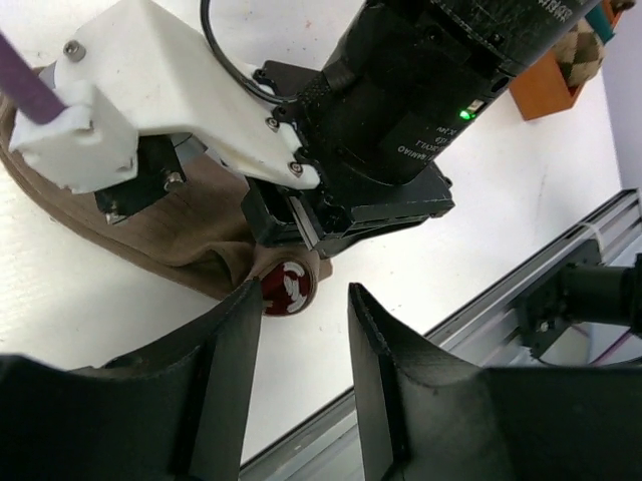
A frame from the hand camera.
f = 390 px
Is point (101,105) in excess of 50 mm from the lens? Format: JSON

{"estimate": true}

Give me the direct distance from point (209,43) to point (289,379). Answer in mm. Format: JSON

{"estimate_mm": 196}

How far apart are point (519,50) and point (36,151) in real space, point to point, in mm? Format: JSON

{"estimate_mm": 125}

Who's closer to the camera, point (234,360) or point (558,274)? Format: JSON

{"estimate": "point (234,360)"}

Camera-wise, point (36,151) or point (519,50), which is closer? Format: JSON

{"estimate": "point (36,151)"}

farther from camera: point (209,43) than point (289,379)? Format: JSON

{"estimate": false}

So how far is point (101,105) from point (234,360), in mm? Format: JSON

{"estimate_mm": 67}

